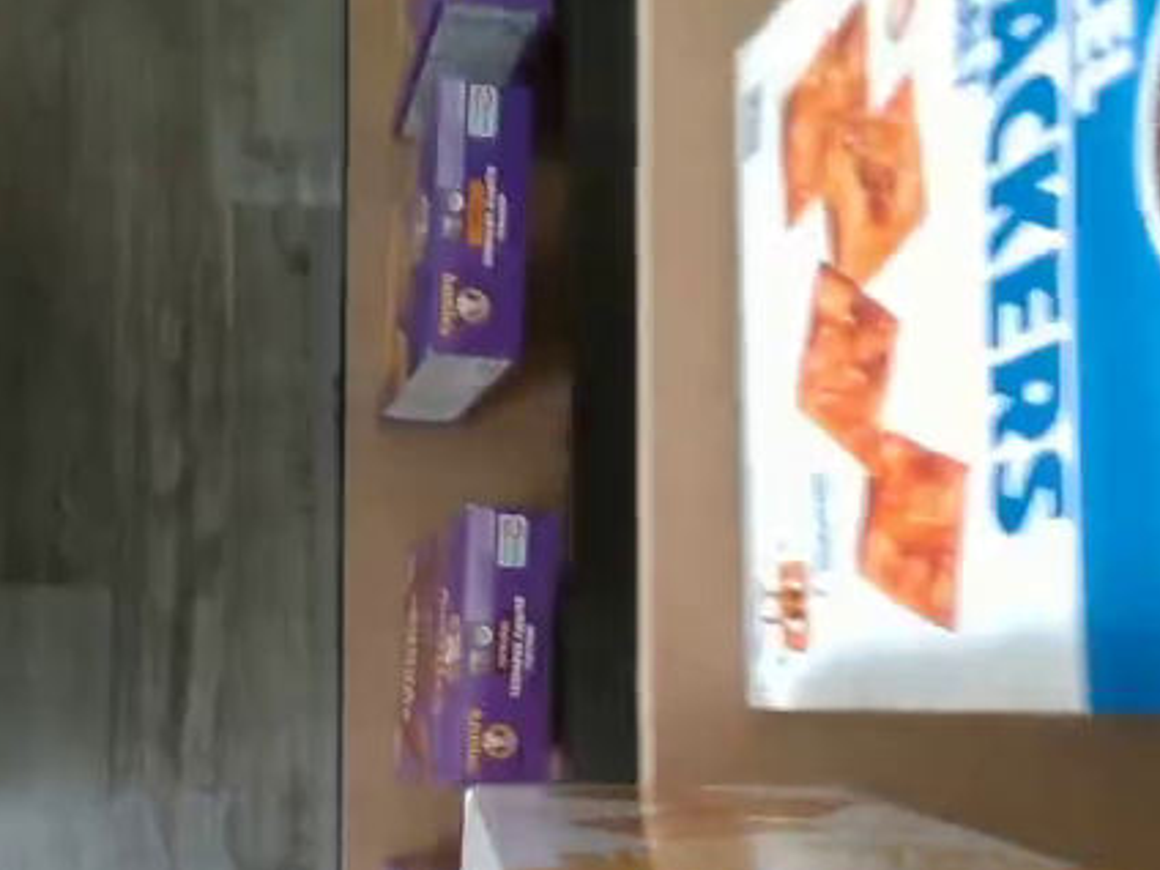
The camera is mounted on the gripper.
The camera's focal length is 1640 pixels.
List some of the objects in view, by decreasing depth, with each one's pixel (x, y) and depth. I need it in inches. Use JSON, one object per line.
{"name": "purple snack box", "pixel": [460, 324], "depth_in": 31.6}
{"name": "purple snack box", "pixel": [491, 720], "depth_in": 31.0}

